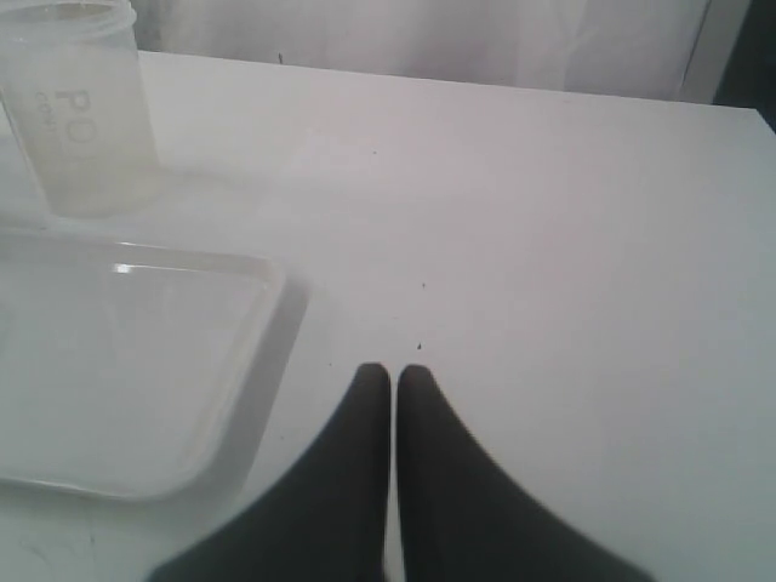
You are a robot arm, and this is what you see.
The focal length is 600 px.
Robot, is the tray at column 261, row 292 under 20 cm from your finger tips?
No.
In gripper terms, how much left/right and up/down until the tool tip points at the frosted cup at column 85, row 109?
20.3 cm left / 2.8 cm up.
How far forward along the gripper's axis does the frosted cup at column 85, row 109 sit relative to the gripper's fingertips?
About 32.3 cm.
